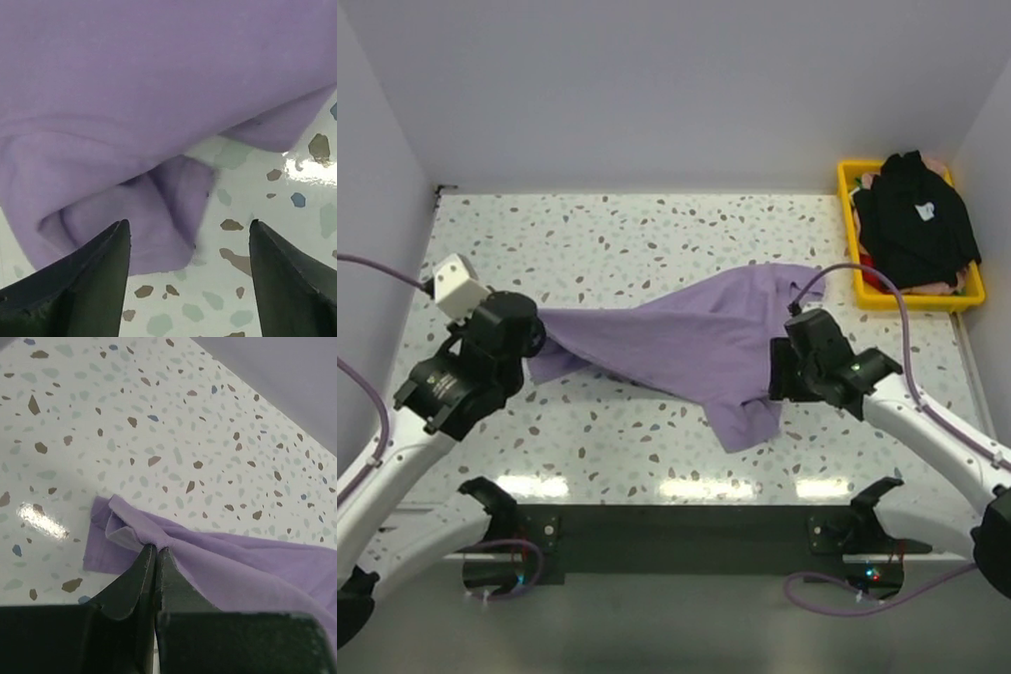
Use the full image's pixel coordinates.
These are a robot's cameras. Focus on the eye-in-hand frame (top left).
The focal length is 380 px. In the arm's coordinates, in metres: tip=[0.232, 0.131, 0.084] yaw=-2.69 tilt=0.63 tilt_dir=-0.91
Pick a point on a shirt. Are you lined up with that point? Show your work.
Shirt: pixel (117, 62)
Spot straight below the gripper: (209, 180)
Gap right in the image ≈ -0.051 m
Gap up in the image ≈ 0.067 m
Image right, in the arm's axes = (cos(yaw), sin(yaw)) = (cos(-2.69), sin(-2.69)) = (-0.900, -0.436)
Image up, in the arm's axes = (-sin(yaw), cos(yaw)) = (0.436, -0.900)
Move = gap right * image right + gap up * image up = -0.051 * (-0.900, -0.436) + 0.067 * (0.436, -0.900) = (0.075, -0.038) m
Target = tip + move = (0.232, 0.131) + (0.075, -0.038) = (0.307, 0.093) m
Length of the move = sqrt(0.075^2 + (-0.038)^2) = 0.084 m
Lined up (within 0.02 m)? 0.084 >= 0.02, so no
